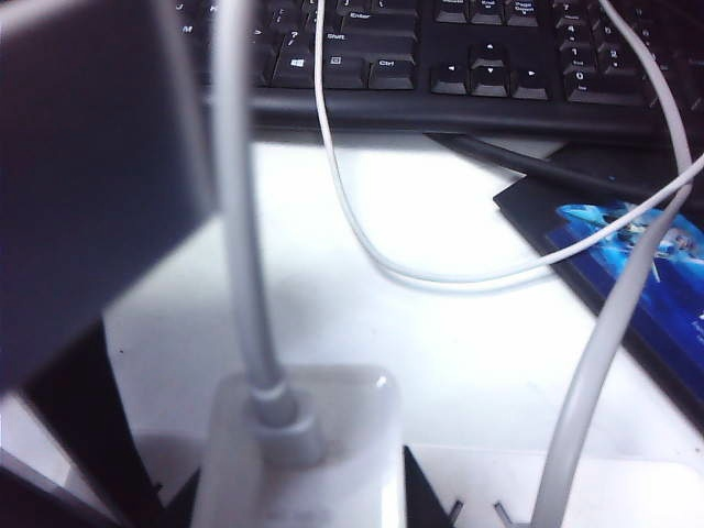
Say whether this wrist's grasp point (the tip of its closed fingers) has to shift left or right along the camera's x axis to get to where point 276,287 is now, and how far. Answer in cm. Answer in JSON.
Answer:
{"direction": "left", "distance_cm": 2.6}

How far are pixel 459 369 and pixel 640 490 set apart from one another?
0.230 feet

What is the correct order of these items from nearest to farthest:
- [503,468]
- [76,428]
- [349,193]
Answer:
[76,428]
[503,468]
[349,193]

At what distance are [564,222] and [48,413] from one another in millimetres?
198

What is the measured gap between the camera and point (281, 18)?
26.6 centimetres

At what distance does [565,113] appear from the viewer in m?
0.236

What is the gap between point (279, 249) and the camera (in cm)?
22.2

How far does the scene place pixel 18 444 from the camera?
0.570 feet

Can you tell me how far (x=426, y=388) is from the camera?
7.34 inches

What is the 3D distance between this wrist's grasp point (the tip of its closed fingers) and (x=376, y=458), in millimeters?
20

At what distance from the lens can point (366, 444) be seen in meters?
0.082

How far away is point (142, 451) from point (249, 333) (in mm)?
134

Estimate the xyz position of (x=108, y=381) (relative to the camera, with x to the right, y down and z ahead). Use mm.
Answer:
(-55, 26, 110)

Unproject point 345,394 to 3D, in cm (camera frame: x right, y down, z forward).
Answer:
(-0.2, 2.3, 8.7)

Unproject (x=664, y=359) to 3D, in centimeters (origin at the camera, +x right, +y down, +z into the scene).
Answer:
(11.3, 3.5, 18.5)

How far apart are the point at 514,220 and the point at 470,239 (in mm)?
21

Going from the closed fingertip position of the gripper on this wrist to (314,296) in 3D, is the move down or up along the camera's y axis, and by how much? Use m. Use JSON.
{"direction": "up", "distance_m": 0.023}

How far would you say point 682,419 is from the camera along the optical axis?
181 millimetres

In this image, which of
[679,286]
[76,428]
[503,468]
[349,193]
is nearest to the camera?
[76,428]

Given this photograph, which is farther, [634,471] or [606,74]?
[606,74]

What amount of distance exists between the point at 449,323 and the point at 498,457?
53 millimetres

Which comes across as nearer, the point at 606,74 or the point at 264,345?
the point at 264,345

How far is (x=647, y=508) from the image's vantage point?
0.164 meters

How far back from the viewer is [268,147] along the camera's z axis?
0.842 feet

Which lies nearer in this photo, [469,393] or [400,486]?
[400,486]

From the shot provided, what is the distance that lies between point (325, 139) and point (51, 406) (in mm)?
174

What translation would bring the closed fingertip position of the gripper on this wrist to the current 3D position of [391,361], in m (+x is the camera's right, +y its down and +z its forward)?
(0.022, 0.001, 0.097)
